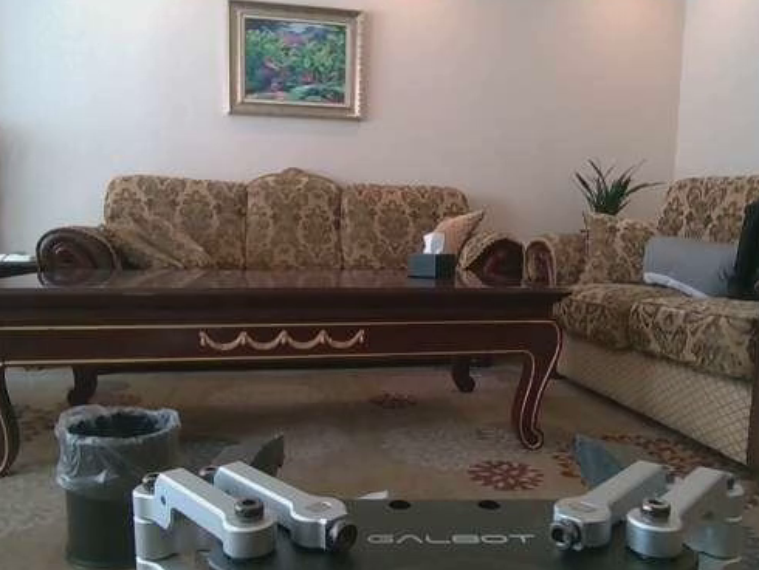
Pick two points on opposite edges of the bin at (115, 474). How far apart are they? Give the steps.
True span ≈ 34.2 cm
Edge pixels: (111, 569), (119, 405)
Span in pixels = √((119 - 111)² + (569 - 405)²) = 164 px
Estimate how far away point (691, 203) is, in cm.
273.9
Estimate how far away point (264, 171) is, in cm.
363.4
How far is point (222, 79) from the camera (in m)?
3.53
